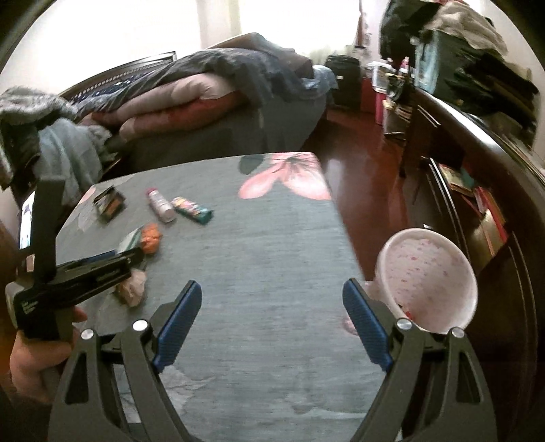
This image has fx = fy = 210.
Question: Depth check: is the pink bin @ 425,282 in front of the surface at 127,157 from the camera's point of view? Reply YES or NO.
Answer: YES

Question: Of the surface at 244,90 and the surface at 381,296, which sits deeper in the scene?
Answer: The surface at 244,90

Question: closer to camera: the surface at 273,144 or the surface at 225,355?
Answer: The surface at 225,355

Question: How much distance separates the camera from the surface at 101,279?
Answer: 4.7 inches

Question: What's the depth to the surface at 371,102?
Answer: 82.3 inches

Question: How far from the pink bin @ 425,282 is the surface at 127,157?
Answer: 44.8 inches

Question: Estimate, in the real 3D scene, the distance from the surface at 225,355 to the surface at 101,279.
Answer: 4.8 inches

